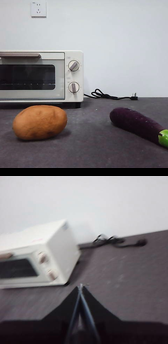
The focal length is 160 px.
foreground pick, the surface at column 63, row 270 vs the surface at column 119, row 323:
surface at column 119, row 323
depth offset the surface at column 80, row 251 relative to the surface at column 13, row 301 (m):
0.19
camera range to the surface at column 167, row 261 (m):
0.56
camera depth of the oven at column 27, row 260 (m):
0.55
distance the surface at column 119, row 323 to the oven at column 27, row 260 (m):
0.53
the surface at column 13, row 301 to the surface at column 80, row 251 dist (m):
0.39
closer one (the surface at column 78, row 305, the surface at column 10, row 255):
surface at column 78, row 305
